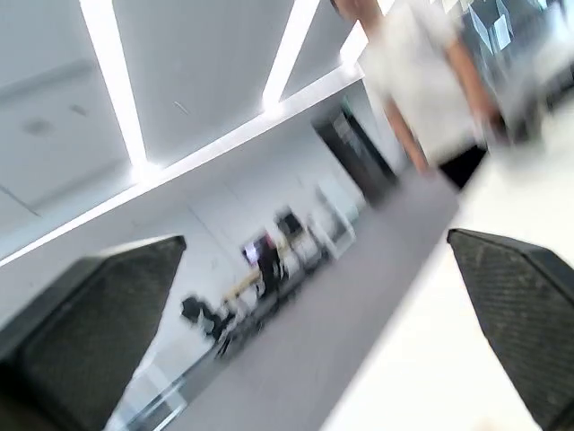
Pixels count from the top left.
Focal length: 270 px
[request] If I drew a straight line from the point at (448, 32) to the point at (509, 276), how long would it be?
a: 1115 millimetres
b: 566 millimetres
c: 287 millimetres
[reply] a
[request] Is it the case that the point at (463, 74) is closer to the camera than the point at (462, 268)?
a: Yes
b: No
[reply] b
[request] Say whether the point at (107, 346) sits closer to the lens than the point at (448, 32) does.
a: No
b: Yes
[reply] b
[request] For the point at (161, 310) and the point at (457, 101), whose distance to the camera is larger?
a: the point at (457, 101)
b: the point at (161, 310)
[reply] a
[request] distance from the point at (462, 268) to the point at (463, 74)?
a: 593 millimetres
b: 1844 millimetres
c: 1046 millimetres
d: 3252 millimetres
[reply] c
